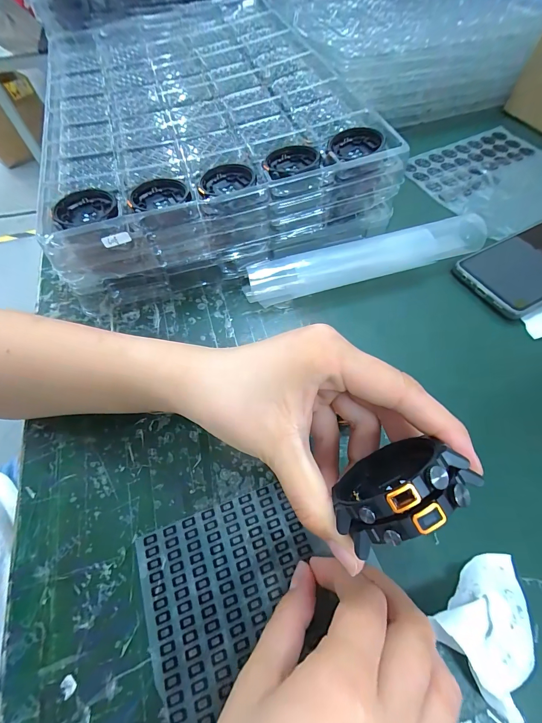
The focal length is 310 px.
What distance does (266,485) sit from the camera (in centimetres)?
20.7

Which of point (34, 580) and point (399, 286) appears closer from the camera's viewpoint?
point (34, 580)

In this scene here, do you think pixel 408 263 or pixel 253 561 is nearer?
pixel 253 561

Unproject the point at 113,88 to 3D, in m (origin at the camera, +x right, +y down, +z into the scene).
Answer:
(-0.191, -0.331, 0.377)

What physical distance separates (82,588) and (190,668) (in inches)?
2.93

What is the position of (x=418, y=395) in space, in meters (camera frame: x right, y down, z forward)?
(0.060, 0.014, 0.127)

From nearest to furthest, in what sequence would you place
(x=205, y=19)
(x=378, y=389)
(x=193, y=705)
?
(x=378, y=389), (x=193, y=705), (x=205, y=19)

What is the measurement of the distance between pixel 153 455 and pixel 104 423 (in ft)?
0.147

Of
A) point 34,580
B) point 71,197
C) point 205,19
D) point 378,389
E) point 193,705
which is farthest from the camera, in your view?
point 205,19

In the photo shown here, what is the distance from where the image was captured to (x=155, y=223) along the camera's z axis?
243mm

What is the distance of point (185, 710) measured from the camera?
155mm

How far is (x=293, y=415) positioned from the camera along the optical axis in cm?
13.8

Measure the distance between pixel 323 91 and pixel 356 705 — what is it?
452 mm

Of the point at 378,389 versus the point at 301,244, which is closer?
the point at 378,389

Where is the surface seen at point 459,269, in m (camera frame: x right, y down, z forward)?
(0.179, -0.088, 0.292)

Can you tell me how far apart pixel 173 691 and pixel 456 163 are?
1.819 feet

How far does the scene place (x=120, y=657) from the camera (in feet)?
0.552

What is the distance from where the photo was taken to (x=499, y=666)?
0.156 metres

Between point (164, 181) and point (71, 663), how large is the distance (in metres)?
0.328

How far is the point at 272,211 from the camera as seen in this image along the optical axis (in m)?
0.256

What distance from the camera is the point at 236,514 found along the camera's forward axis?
0.651ft

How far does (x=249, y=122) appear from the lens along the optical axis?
0.326 metres

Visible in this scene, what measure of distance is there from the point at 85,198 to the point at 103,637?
0.302 metres
